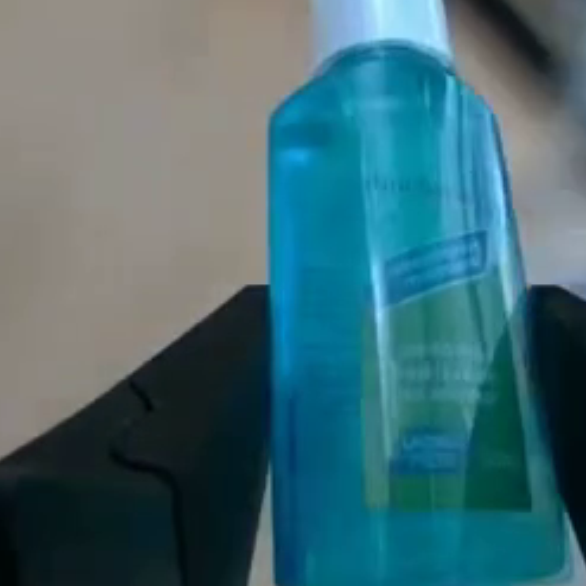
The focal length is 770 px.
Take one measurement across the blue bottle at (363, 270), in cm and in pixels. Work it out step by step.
Real span ≈ 3.3 cm
Edge pixels: (269, 272), (521, 267)
Span in pixels = √((521 - 269)² + (272 - 267)²) = 252 px
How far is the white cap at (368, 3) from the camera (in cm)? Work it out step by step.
Real span ≈ 2.1 cm
Edge pixels: (311, 5), (442, 1)
Span in pixels = √((442 - 311)² + (5 - 1)²) = 131 px
Depth = focal length · real span / span in pixels = 770 · 2.1 / 131 = 12.3 cm
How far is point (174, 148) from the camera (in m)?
0.261
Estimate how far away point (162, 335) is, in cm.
22.2
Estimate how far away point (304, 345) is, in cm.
9.4
